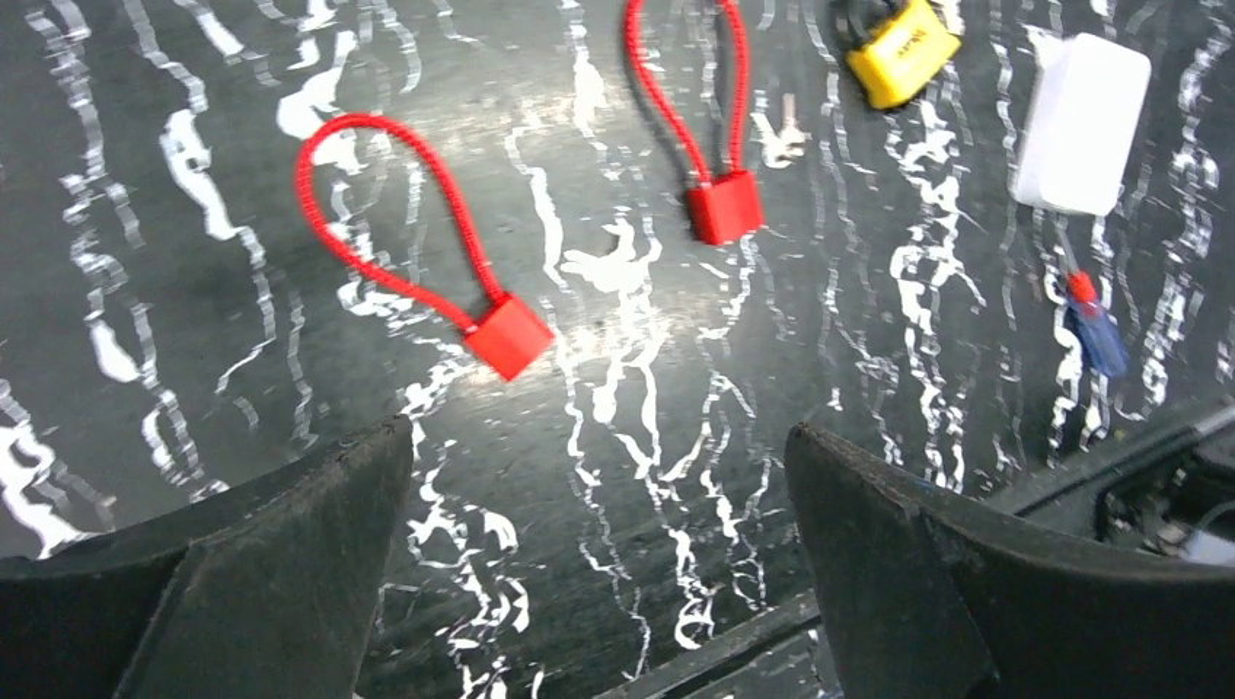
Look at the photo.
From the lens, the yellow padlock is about 33.8 centimetres away.
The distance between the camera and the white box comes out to 39.8 centimetres.
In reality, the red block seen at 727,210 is 3.7 centimetres wide.
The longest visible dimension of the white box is 10.7 centimetres.
